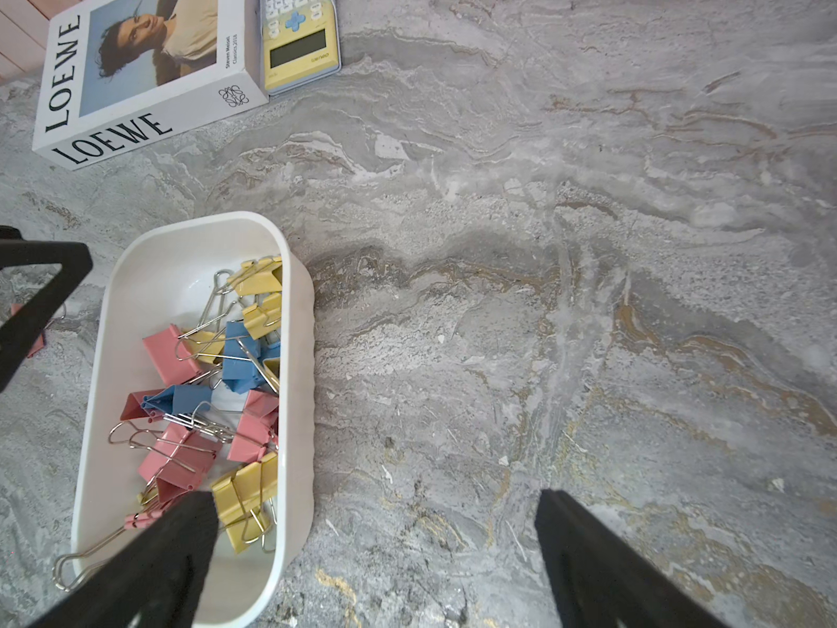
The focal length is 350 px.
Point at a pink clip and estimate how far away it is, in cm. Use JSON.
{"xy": [176, 370], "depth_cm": 28.7}
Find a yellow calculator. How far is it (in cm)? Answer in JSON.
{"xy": [299, 29], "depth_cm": 35.0}
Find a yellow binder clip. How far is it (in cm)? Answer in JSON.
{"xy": [243, 488], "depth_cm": 25.9}
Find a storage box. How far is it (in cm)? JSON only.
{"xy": [151, 62], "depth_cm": 36.4}
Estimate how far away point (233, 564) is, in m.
0.259
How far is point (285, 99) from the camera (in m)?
0.357
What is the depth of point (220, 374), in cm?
30.7
